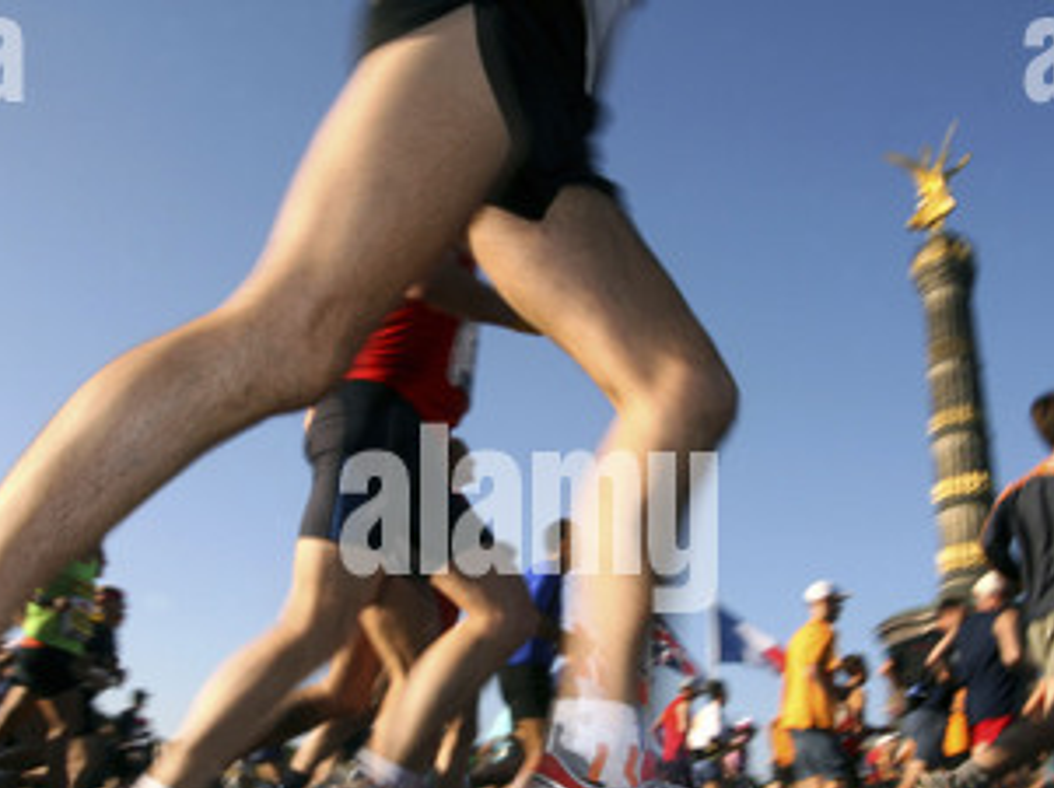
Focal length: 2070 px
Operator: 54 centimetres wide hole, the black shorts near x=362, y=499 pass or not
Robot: yes
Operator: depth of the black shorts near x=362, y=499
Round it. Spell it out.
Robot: two hundred eighty-nine centimetres
